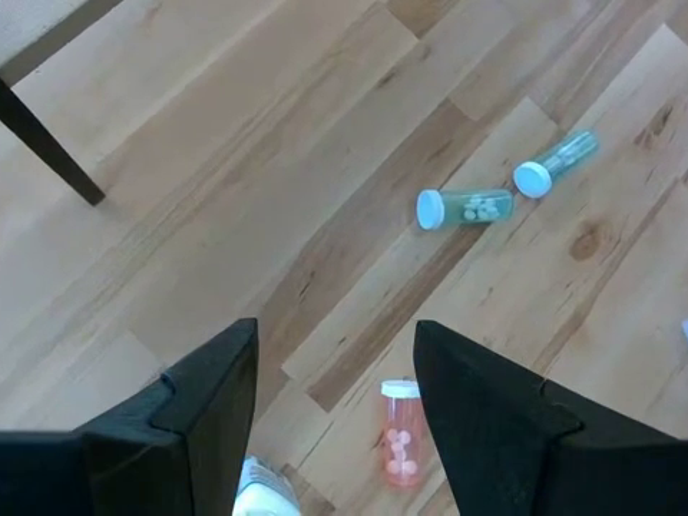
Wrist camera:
Query: What is the distance between the surface at (543, 412) and the surface at (317, 442), measured point to point? (Unit: inches)
Result: ~9.9 inches.
Query: Any idea how far the surface at (79, 189) is from the surface at (323, 364)? (Unit: inches)
Result: ~7.2 inches.
Query: What's the range from the camera to the surface at (526, 337)? (Unit: inches)
Result: ~13.3 inches.
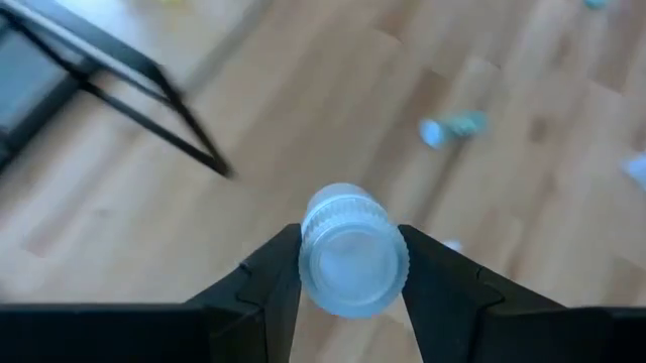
Query: What is the distance between the surface at (89, 174) and the surface at (422, 150), measured point to point? (Unit: inches)
Result: ~14.0 inches.
Query: Any idea how far the surface at (36, 144) is from the surface at (318, 256)? (Unit: inches)
Result: ~16.0 inches.
Query: What's the range from the camera to the surface at (89, 174)? (Unit: inches)
Result: ~13.5 inches.
